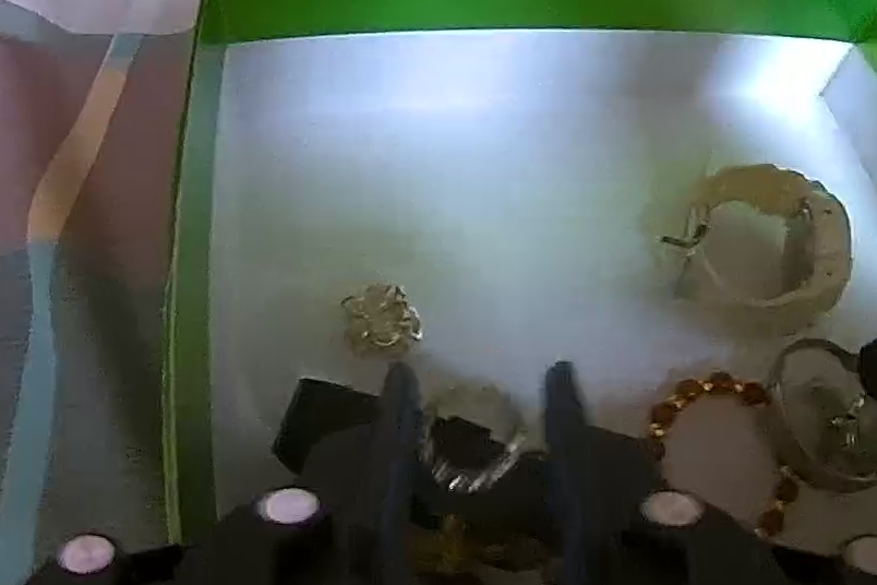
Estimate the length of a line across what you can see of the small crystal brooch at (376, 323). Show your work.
Actual span ≈ 2.2 cm
Edges: (348, 340), (411, 304)
Span in pixels = √((411 - 348)² + (340 - 304)²) = 73 px
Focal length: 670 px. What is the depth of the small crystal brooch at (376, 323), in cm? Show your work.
Depth = focal length × actual span / span in pixels = 670 × 2.2 / 73 = 20.2 cm
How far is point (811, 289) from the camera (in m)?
0.194
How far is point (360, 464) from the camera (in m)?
0.090
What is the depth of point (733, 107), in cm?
28.0
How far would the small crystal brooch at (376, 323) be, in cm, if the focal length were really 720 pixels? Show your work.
Depth = focal length × actual span / span in pixels = 720 × 2.2 / 73 = 21.7 cm
